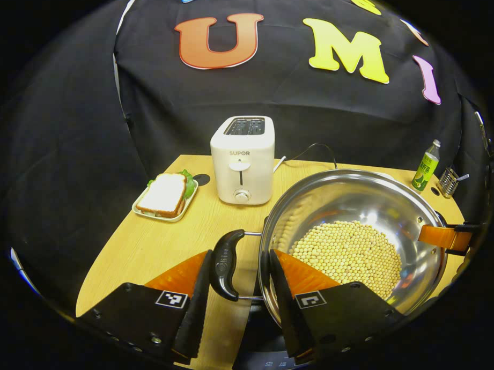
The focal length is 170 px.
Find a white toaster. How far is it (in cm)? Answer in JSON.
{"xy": [241, 142], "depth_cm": 28.0}
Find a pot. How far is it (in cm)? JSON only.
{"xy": [346, 194], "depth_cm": 21.8}
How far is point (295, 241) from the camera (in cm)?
20.0
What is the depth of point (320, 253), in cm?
18.3
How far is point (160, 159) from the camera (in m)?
0.649
